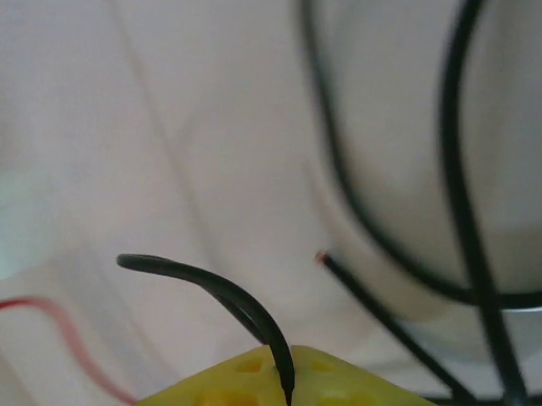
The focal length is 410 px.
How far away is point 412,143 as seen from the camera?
3.05 inches

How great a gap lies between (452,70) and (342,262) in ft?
0.164

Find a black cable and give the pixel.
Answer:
[233,294]

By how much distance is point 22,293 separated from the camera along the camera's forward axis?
1.073ft

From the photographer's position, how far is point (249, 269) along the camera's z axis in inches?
4.92

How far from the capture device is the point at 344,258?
0.099 m

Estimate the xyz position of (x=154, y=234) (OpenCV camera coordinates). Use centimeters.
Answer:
(-4.3, 1.2, 15.3)

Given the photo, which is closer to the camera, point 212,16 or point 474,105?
point 474,105

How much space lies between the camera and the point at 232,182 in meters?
0.114

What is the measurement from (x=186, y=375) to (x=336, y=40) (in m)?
0.161

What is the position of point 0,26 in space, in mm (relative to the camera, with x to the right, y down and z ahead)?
(-107, -69, 168)

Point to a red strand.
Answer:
(11, 303)

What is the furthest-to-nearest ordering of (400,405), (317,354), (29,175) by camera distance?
(29,175) → (317,354) → (400,405)

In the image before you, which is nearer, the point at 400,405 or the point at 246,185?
the point at 400,405

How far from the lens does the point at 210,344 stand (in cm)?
16.0

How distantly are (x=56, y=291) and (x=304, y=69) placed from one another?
9.63 inches

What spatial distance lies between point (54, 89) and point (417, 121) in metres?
0.141

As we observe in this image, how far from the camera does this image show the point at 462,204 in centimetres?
7.3

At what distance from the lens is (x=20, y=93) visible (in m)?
0.181
